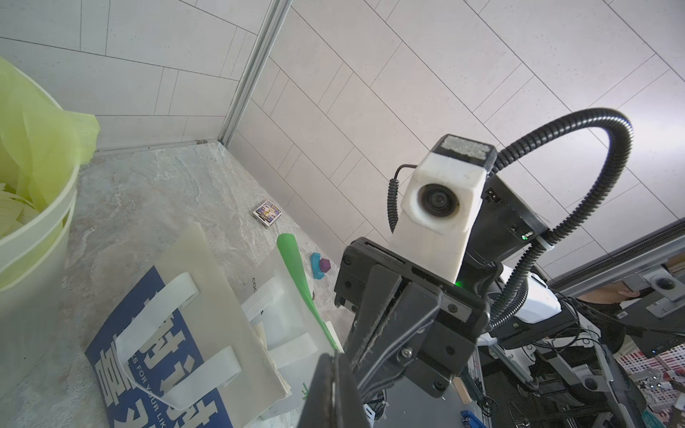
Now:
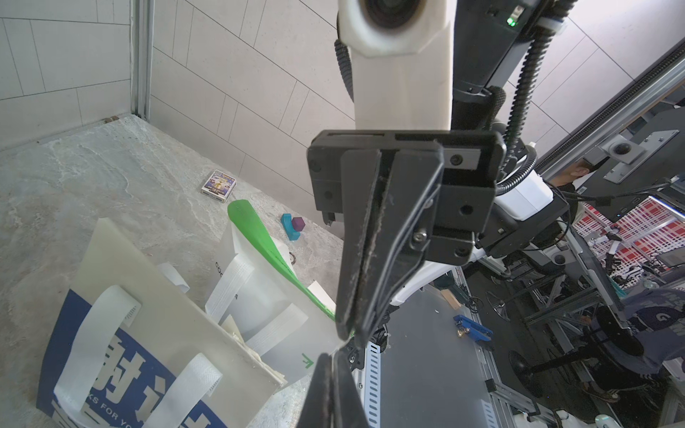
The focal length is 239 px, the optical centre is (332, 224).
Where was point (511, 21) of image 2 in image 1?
moved
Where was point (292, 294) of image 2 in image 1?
[309, 325]
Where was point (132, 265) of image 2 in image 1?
[204, 262]
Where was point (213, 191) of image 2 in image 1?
[261, 217]
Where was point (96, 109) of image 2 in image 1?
[195, 132]
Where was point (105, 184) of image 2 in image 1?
[183, 190]
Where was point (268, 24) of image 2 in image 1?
[342, 100]
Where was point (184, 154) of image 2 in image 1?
[247, 181]
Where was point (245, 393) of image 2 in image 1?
[254, 394]
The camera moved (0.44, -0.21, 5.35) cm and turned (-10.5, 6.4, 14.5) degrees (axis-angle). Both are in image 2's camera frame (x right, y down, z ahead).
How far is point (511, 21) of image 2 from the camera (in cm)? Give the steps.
In image 1: it moved, so can't triangulate
Depth by eye ≈ 14.8 cm
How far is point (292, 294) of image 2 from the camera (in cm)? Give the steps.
In image 1: (309, 325)
Lens distortion: small, but non-square pixels can throw off triangulation
Depth by eye ≈ 27.6 cm
